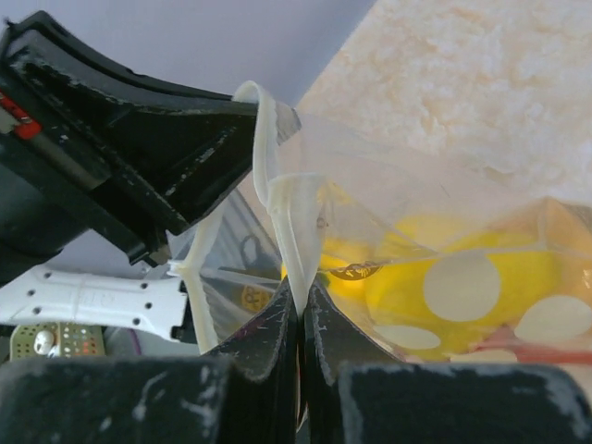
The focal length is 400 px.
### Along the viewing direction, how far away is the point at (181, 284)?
40.7 centimetres.

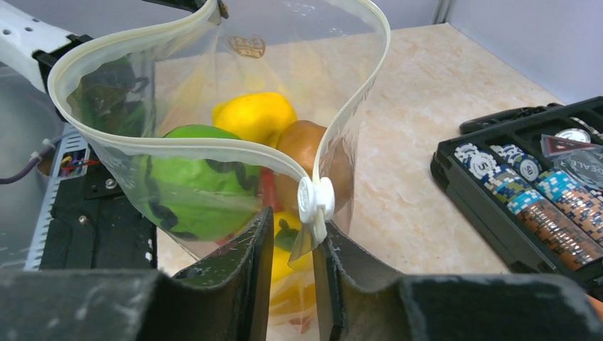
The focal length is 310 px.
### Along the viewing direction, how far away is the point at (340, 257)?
8.9 centimetres.

